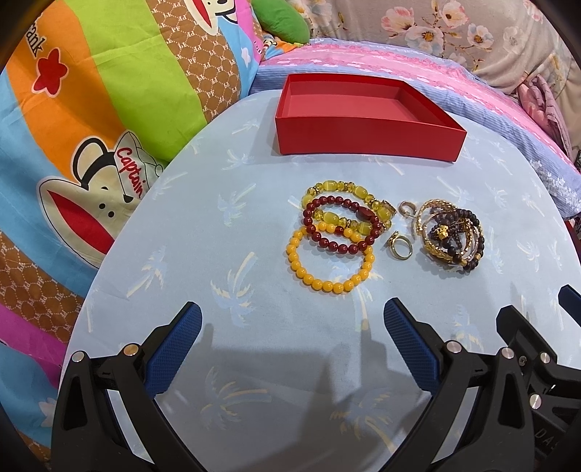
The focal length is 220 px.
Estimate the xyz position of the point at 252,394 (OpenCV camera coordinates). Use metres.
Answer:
(-0.024, 0.099, 0.113)

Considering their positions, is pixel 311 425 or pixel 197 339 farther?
pixel 197 339

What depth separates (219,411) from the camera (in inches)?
4.12

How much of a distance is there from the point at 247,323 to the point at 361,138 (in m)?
0.22

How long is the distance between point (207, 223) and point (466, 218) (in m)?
0.24

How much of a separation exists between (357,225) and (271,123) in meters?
0.23

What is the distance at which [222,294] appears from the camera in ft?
0.51

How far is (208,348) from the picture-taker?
132 mm

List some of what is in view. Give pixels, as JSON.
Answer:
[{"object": "gold ring", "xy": [399, 249]}, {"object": "striped cartoon-monkey quilt", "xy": [91, 109]}, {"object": "yellow glass-bead bracelet", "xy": [330, 186]}, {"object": "orange bead bracelet", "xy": [330, 261]}, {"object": "dark red bead bracelet", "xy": [340, 227]}, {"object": "small hoop", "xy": [407, 209]}]

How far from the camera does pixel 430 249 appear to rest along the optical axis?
0.16 m

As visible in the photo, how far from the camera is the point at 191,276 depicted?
0.17 m

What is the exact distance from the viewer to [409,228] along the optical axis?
0.18m

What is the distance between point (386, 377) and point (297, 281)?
0.09 m

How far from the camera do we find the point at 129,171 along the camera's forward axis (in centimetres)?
25.3

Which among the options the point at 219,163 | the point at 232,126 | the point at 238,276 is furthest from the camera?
the point at 232,126

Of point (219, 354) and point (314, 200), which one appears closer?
point (219, 354)

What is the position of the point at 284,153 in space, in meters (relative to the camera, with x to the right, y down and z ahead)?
(-0.006, -0.097, 0.250)

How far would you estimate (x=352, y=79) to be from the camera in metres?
0.35
